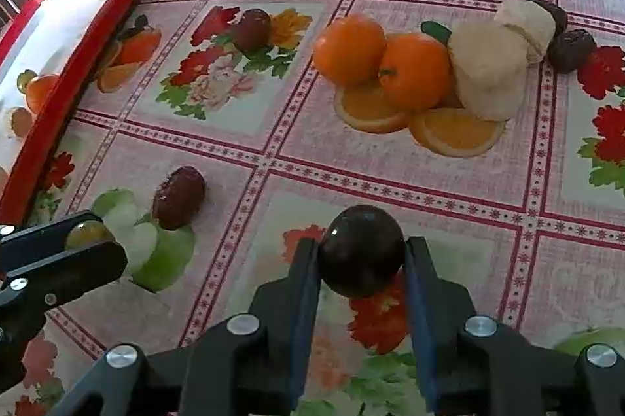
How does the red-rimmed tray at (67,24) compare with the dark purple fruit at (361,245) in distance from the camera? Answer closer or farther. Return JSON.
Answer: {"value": "farther"}
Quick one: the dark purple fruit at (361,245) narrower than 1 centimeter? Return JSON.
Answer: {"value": false}
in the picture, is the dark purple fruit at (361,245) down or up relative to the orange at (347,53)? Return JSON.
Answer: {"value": "down"}
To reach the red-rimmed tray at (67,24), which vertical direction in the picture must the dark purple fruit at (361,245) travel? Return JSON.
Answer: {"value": "up"}
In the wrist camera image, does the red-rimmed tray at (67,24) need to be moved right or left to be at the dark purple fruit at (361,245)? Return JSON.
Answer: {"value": "right"}
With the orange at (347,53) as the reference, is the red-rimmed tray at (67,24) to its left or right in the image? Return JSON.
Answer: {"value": "left"}
